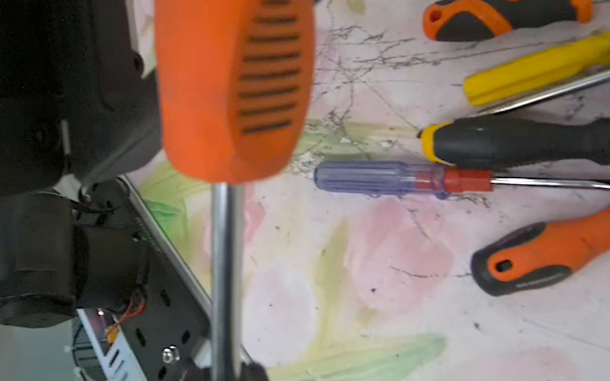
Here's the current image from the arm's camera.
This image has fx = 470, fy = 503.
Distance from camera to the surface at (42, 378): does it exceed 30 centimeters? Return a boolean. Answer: True
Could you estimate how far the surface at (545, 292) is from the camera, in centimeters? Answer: 27.0 centimeters.
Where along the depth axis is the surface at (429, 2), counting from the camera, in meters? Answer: 0.312 meters.
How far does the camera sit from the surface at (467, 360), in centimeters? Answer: 28.3 centimeters.
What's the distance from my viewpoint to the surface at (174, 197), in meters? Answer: 0.404 meters.
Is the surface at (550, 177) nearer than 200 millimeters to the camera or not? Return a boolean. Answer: False
